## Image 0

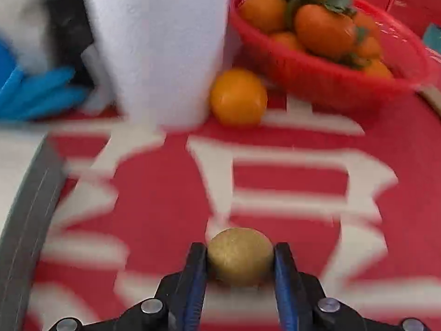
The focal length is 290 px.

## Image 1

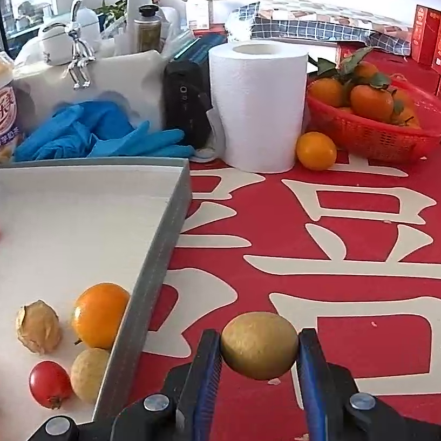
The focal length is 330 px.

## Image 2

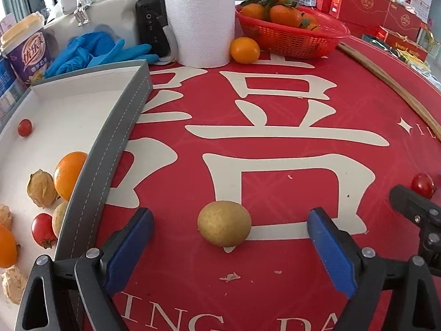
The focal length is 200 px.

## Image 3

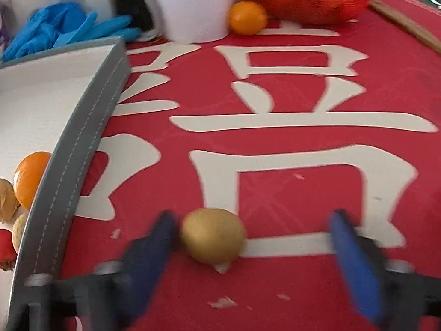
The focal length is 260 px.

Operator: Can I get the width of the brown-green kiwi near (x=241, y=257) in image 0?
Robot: Approximately 2.6 centimetres.
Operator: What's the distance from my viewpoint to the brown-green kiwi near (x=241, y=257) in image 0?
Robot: Roughly 10.5 centimetres from the viewpoint.
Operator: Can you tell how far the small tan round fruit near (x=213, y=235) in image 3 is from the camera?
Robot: It's roughly 9.7 centimetres from the lens.
